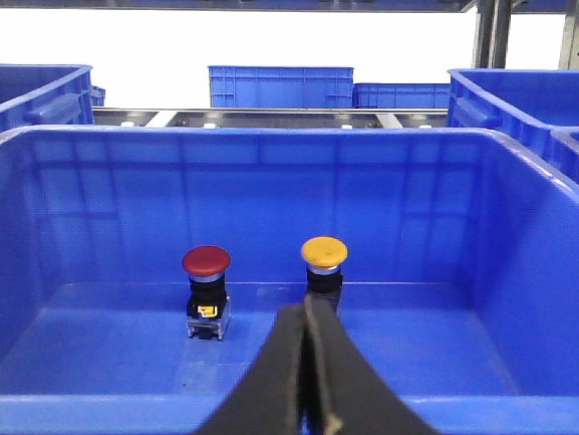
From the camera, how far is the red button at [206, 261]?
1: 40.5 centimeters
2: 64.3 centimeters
1
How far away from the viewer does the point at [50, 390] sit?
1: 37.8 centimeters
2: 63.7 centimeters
1
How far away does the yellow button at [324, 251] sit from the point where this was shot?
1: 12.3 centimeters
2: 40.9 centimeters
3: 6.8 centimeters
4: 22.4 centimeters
2
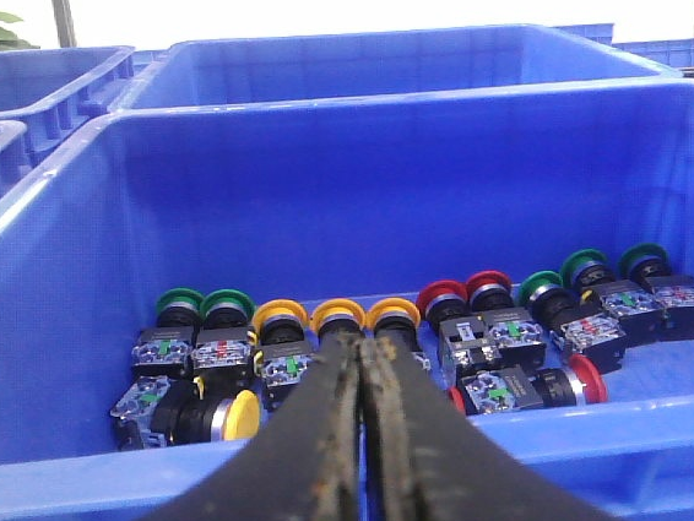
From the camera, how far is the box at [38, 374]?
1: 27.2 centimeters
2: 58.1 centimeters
1
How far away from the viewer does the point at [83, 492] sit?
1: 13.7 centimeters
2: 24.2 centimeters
1
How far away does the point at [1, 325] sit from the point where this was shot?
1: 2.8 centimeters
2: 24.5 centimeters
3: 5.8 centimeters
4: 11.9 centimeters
2
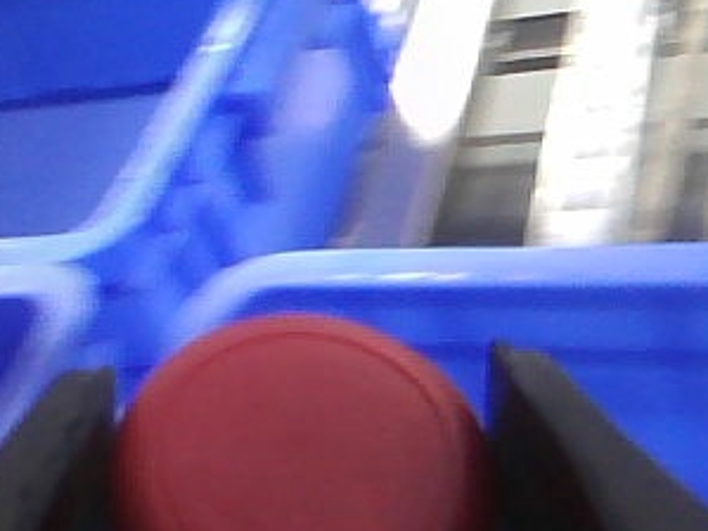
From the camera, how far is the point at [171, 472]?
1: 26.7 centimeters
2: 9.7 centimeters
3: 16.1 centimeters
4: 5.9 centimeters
2
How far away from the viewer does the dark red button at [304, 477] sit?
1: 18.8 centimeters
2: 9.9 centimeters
2
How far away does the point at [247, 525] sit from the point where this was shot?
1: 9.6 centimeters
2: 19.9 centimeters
1
